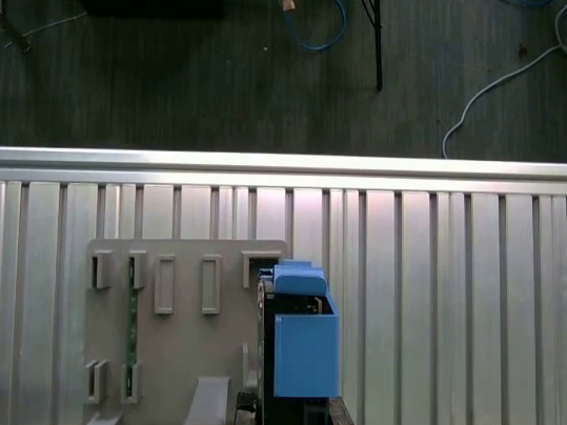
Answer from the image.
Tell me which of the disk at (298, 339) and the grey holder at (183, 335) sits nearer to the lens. The disk
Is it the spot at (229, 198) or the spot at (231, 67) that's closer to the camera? The spot at (229, 198)
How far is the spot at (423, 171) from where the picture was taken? Around 467 mm
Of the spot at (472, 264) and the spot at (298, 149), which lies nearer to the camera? The spot at (472, 264)
